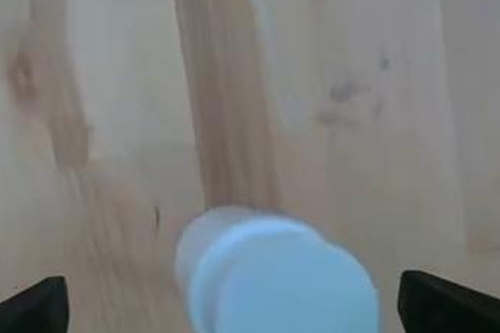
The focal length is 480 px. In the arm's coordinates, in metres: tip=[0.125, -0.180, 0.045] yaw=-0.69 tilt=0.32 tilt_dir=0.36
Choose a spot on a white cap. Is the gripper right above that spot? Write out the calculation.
White cap: pixel (279, 288)
Going straight down, the gripper lands at: (231, 288)
Error right in the image ≈ 0.004 m
Error up in the image ≈ 0.005 m
Image right, in the arm's axes = (cos(yaw), sin(yaw)) = (cos(-0.69), sin(-0.69)) = (0.771, -0.637)
Image up, in the arm's axes = (-sin(yaw), cos(yaw)) = (0.637, 0.771)
Move = error right × image right + error up × image up = 0.004 × (0.771, -0.637) + 0.005 × (0.637, 0.771) = (0.006, 0.001) m
Target = tip + move = (0.125, -0.180) + (0.006, 0.001) = (0.131, -0.179) m
Length of the move = √(0.006² + 0.001²) = 0.006 m
Lined up (within 0.02 m)? 0.006 < 0.02, so yes
